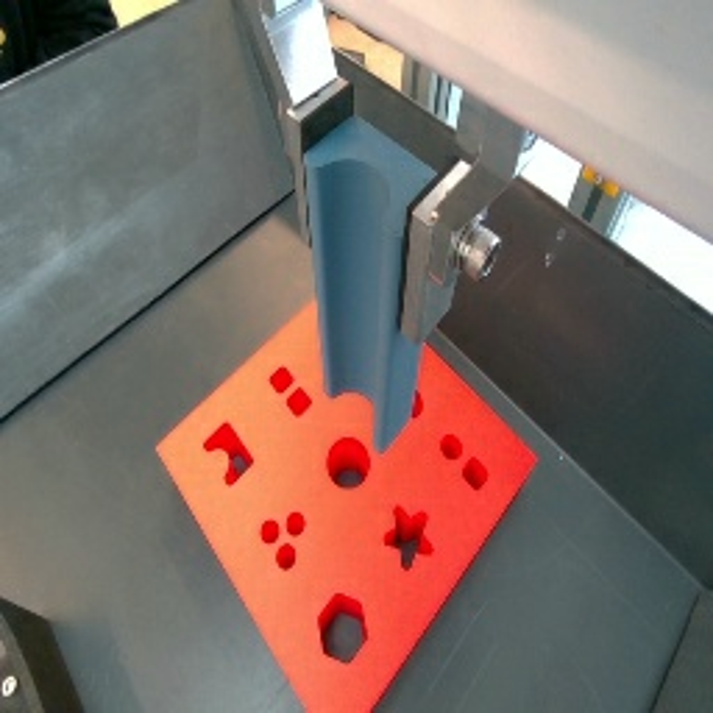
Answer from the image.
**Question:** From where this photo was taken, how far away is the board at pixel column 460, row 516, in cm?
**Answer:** Estimated at 33.5 centimeters.

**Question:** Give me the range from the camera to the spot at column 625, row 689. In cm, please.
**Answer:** Somewhere near 32.7 centimeters.

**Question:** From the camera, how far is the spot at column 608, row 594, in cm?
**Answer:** It's about 35.5 centimeters away.

